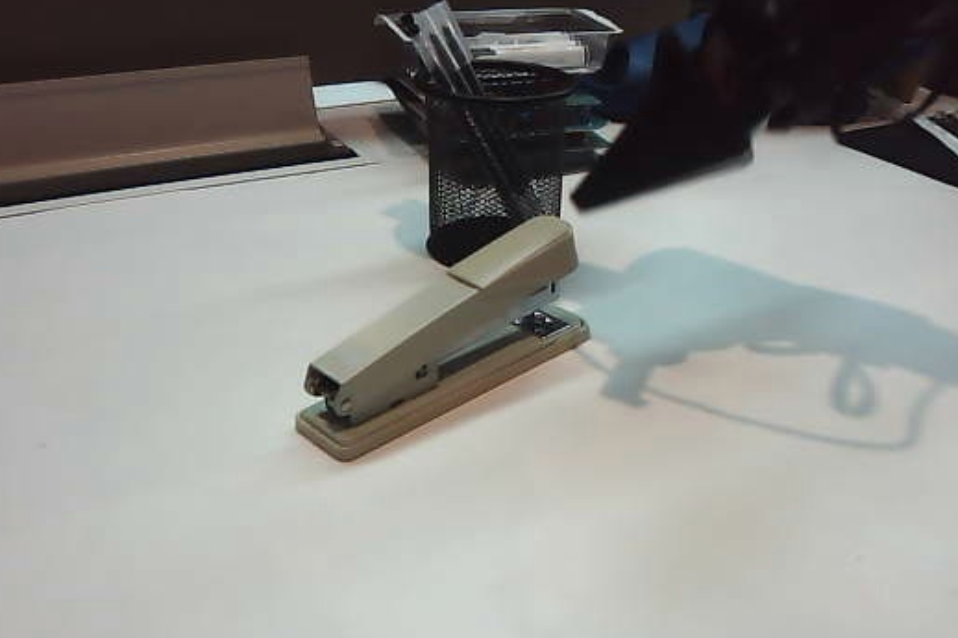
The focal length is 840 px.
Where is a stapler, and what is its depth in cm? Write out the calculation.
Position in the image: (481, 324)
Edges: (416, 294), (469, 398)
Span in the image = sqrt((469 - 416)^2 + (398 - 294)^2) = 117 px
Actual span ≈ 5.2 cm
Distance from the camera = focal length * actual span / span in the image = 840 * 5.2 / 117 = 37.3 cm
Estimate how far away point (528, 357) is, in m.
0.408
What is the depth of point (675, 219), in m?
0.572
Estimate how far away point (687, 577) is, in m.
0.299
